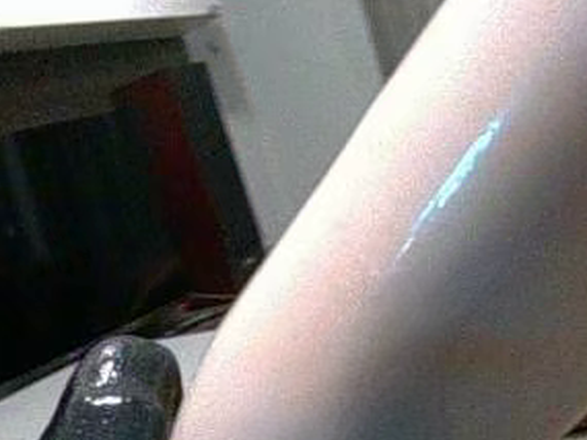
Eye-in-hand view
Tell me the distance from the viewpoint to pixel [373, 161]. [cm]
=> 6.3 cm.
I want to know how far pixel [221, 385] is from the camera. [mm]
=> 64 mm.
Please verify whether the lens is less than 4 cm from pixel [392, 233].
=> No.
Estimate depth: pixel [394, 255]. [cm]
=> 5.9 cm.
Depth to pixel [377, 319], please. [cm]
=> 5.8 cm.
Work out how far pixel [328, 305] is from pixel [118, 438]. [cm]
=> 2.0 cm.
